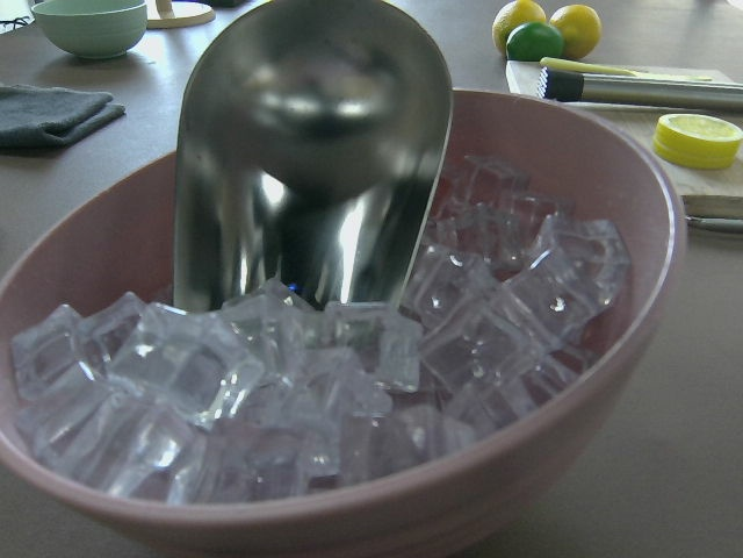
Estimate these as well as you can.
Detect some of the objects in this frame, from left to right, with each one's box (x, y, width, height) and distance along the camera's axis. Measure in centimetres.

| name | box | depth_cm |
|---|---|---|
| pink bowl | [0, 91, 685, 467] | 21.0 |
| gray cloth | [0, 85, 124, 63] | 48.0 |
| clear ice cube | [12, 305, 70, 95] | 15.5 |
| clear ice cube | [16, 363, 97, 107] | 13.1 |
| light green bowl | [31, 0, 116, 58] | 62.6 |
| metal ice scoop | [174, 0, 279, 310] | 18.2 |
| clear ice cube | [195, 421, 120, 82] | 13.0 |
| green lime | [506, 22, 58, 40] | 62.4 |
| cutting board | [506, 60, 237, 153] | 47.1 |
| yellow-green knife | [540, 57, 172, 24] | 59.9 |
| yellow lemon | [549, 5, 52, 54] | 64.7 |
| yellow lemon slice | [652, 114, 91, 55] | 39.1 |

